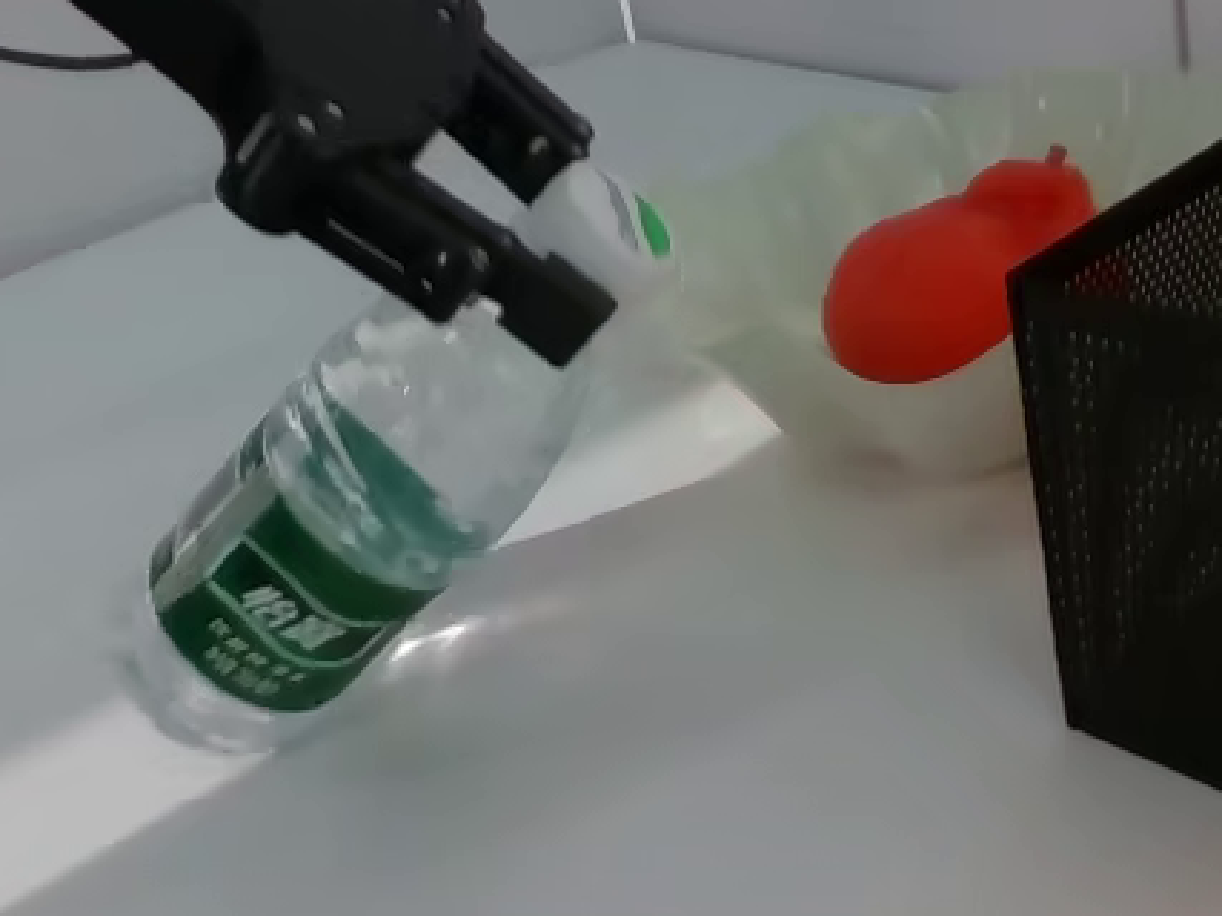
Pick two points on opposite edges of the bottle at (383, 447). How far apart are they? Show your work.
True span ≈ 5.6 cm
Opposite edges: (305, 378), (493, 545)
Apparent span = √((493 − 305)² + (545 − 378)²) = 251 px
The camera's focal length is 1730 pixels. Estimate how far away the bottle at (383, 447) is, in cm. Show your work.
Distance = focal length × true span ÷ apparent span = 1730 × 5.6 ÷ 251 = 38.6 cm
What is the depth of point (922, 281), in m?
0.476
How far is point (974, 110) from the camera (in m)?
0.598
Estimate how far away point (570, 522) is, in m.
0.512
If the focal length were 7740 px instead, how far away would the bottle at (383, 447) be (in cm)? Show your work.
Distance = focal length × true span ÷ apparent span = 7740 × 5.6 ÷ 251 = 172.7 cm
